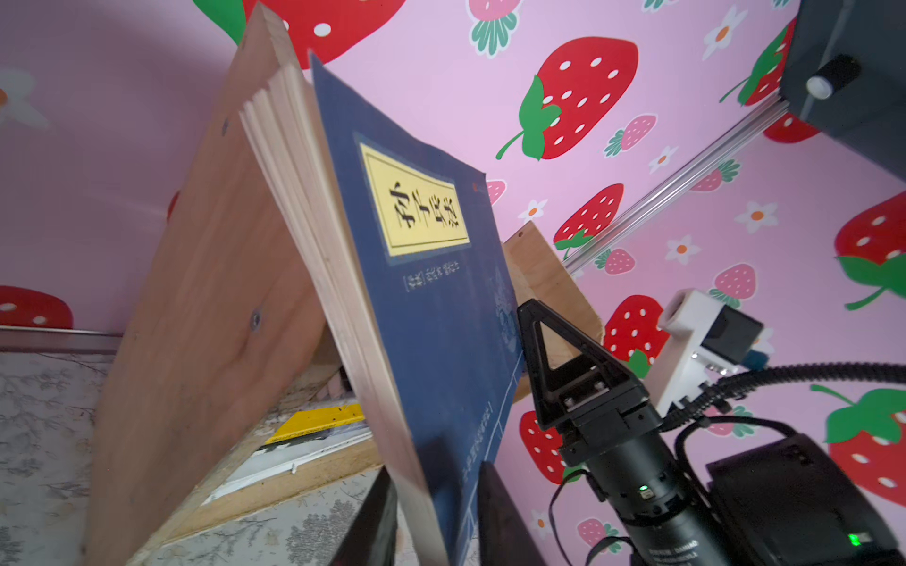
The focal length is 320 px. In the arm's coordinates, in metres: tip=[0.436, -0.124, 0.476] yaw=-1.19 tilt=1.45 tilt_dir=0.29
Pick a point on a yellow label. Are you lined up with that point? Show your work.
Yellow label: at (420, 213)
Spot straight below the gripper: (437, 481)
Gap right in the image ~ -0.038 m
Gap up in the image ~ 0.067 m
Image right, in the arm's axes = (cos(yaw), sin(yaw)) = (cos(-1.19), sin(-1.19)) = (0.372, -0.928)
Image up, in the arm's axes = (-sin(yaw), cos(yaw)) = (0.928, 0.372)
Move = gap right * image right + gap up * image up = -0.038 * (0.372, -0.928) + 0.067 * (0.928, 0.372) = (0.048, 0.060) m
Goal = tip + move = (0.436, -0.124) + (0.048, 0.060) = (0.484, -0.064) m
Length of the move = sqrt(0.048**2 + 0.060**2) = 0.077 m
Lined up (within 0.02 m)? 0.077 >= 0.02, so no
